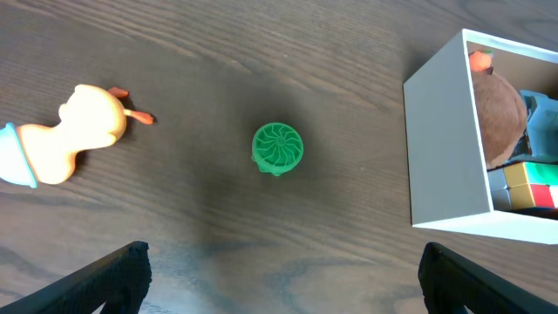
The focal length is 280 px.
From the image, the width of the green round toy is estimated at 5.1 cm.
